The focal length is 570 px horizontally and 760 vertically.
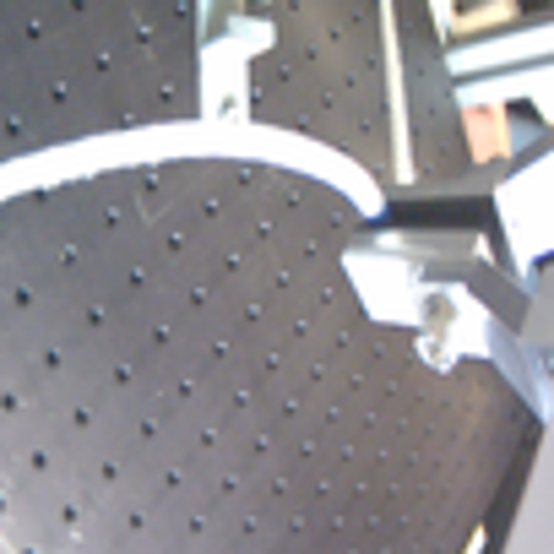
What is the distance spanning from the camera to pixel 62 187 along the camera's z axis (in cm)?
23.9

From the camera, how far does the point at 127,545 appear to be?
25.9 centimetres

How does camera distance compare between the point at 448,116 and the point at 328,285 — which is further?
the point at 448,116

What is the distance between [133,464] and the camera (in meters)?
0.26

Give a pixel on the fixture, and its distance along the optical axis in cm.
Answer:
(230, 13), 26.3 cm

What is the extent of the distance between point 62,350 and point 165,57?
0.12m

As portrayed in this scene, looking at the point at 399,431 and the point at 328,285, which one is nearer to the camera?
the point at 328,285

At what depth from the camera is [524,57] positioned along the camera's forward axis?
38.9 centimetres

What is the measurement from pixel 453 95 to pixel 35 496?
0.36 m

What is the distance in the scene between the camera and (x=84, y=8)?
0.796 feet

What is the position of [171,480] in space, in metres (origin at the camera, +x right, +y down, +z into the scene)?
(-0.053, 0.078, 0.278)

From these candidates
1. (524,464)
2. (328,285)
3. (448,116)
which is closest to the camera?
(328,285)

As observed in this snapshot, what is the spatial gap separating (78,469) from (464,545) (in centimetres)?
33.7

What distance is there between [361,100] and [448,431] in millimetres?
203

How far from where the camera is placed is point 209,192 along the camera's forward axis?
0.943 feet

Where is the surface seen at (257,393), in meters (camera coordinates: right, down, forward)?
(-0.010, 0.048, 0.308)

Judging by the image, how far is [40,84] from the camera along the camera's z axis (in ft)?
0.76

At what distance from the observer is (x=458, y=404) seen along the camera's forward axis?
0.43 metres
